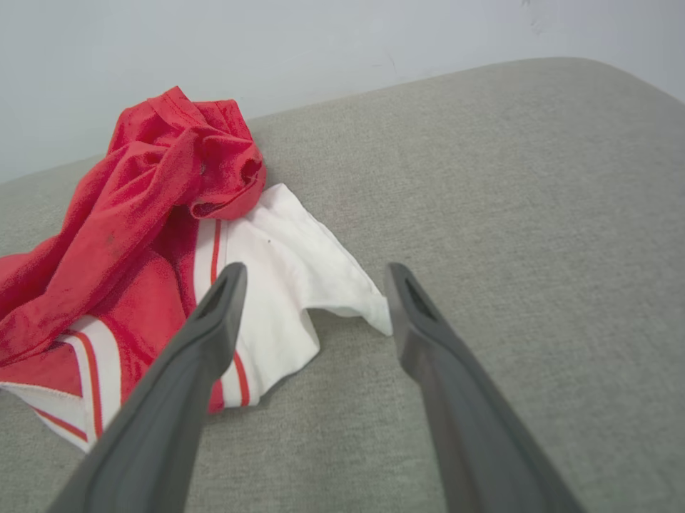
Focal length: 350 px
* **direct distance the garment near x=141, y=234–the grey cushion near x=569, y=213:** 0.24 metres
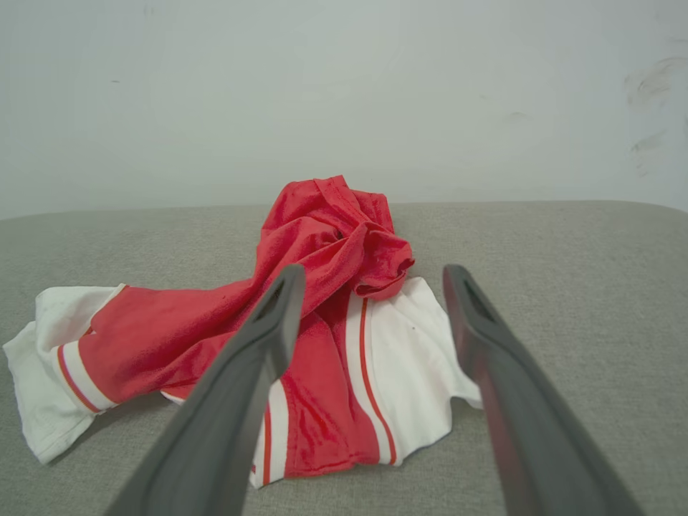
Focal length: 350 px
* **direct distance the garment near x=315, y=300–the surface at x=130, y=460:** 0.15 metres
